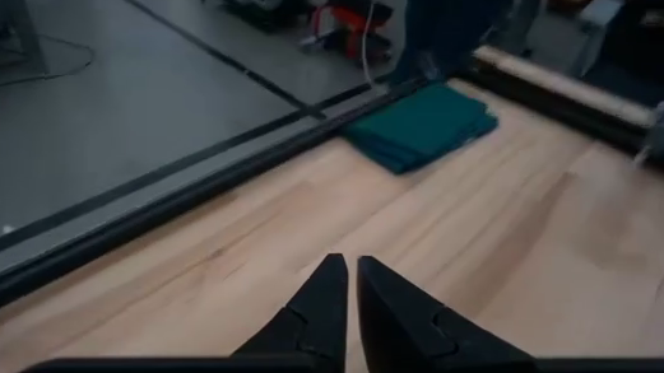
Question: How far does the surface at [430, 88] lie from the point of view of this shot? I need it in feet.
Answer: 2.3ft

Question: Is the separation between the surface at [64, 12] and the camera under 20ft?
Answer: yes

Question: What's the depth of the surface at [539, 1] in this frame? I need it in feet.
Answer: 7.1ft

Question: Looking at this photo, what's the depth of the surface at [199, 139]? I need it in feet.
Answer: 6.9ft

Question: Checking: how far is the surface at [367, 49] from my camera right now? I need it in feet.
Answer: 10.3ft

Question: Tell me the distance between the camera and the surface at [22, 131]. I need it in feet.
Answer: 6.4ft

